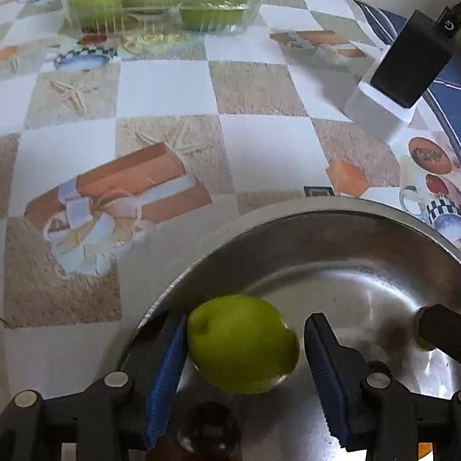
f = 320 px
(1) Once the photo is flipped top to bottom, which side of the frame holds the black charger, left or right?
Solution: right
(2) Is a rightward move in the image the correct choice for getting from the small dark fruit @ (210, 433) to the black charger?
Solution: yes
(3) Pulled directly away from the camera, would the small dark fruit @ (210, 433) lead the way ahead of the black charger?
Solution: no
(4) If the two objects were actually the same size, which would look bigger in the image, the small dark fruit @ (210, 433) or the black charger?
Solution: the small dark fruit
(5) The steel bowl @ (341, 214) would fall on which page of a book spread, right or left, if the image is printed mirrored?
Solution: left
